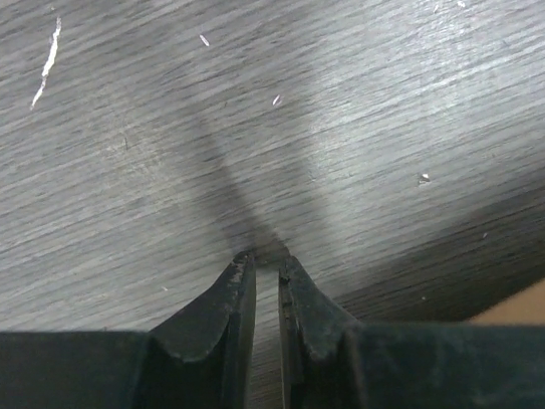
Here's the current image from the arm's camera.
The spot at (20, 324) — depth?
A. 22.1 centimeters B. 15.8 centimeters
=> B
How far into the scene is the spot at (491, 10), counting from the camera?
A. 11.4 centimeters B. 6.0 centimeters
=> A
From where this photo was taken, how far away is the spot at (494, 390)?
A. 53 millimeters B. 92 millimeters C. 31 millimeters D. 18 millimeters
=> C
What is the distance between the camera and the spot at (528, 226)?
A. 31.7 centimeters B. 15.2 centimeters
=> B
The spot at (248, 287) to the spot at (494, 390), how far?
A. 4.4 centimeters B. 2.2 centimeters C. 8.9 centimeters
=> C
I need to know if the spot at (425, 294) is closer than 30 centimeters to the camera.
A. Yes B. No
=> A
